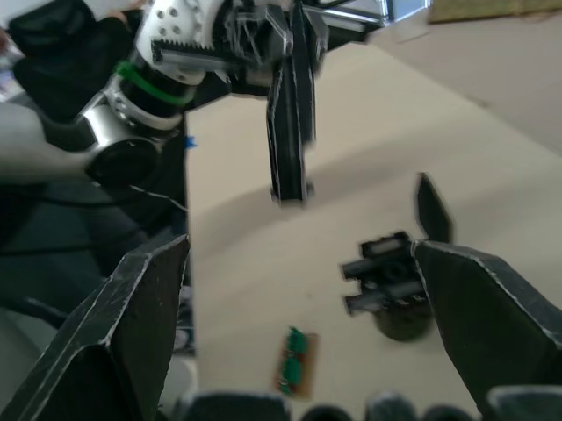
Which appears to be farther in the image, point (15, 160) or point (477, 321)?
point (15, 160)

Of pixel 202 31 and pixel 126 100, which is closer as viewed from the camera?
pixel 202 31

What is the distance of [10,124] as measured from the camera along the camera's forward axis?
27.2 cm

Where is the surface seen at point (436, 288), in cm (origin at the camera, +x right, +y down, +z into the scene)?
(4.1, 2.0, 9.2)

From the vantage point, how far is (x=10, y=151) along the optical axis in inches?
10.77

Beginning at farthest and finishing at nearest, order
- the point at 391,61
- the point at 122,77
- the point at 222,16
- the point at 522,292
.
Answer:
1. the point at 391,61
2. the point at 122,77
3. the point at 222,16
4. the point at 522,292

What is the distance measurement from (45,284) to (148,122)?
75.9 cm

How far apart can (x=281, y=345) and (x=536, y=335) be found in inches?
9.85

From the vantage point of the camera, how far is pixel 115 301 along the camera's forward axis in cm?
6.4

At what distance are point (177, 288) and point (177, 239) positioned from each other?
14 millimetres

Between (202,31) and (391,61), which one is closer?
(202,31)

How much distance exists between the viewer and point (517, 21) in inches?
21.43

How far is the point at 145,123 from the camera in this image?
12.72 inches

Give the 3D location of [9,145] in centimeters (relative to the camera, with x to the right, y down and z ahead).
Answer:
(-22.1, -5.4, 27.1)

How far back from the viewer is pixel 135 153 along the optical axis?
1.094ft

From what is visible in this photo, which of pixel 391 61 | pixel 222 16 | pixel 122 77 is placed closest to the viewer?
pixel 222 16

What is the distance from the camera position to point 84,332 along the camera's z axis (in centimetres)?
5.9

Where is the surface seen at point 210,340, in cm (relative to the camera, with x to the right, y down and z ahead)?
(-6.8, 11.7, 31.4)

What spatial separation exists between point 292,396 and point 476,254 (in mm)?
225

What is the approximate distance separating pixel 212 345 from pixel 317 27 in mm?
268

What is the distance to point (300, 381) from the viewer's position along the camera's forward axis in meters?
0.263

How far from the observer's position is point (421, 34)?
2.004 ft

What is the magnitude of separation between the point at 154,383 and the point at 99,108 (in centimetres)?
31.4
